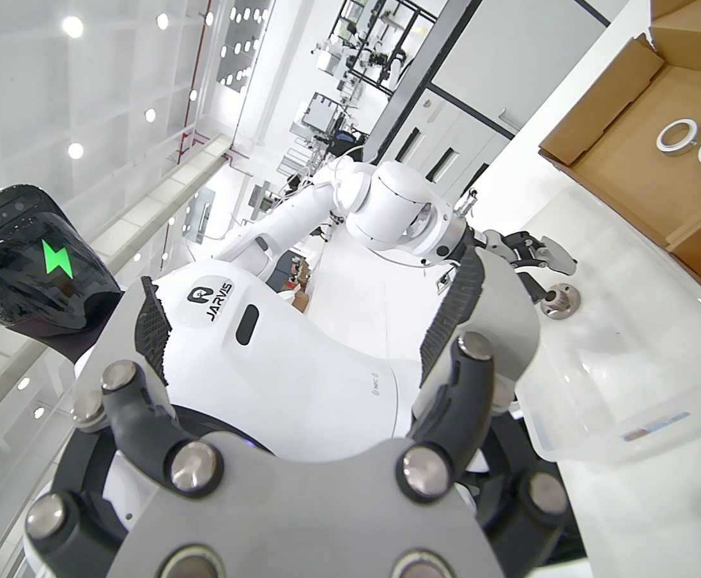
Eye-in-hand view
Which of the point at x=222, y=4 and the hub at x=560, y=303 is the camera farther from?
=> The point at x=222, y=4.
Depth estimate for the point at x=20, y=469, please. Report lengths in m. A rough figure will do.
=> 3.54 meters.
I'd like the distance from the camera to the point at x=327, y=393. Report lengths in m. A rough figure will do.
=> 0.45 meters.
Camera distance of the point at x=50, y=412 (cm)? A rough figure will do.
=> 378 centimeters.
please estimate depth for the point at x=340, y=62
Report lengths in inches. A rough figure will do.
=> 166 inches.
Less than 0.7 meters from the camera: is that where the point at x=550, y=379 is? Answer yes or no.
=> Yes.
